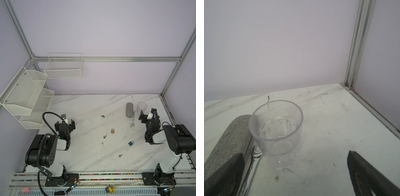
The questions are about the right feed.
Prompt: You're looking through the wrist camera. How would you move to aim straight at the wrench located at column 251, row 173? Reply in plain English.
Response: 0.072 m to the left and 0.109 m down should do it.

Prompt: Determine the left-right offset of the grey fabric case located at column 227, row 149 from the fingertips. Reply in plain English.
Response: Roughly 0.114 m to the left.

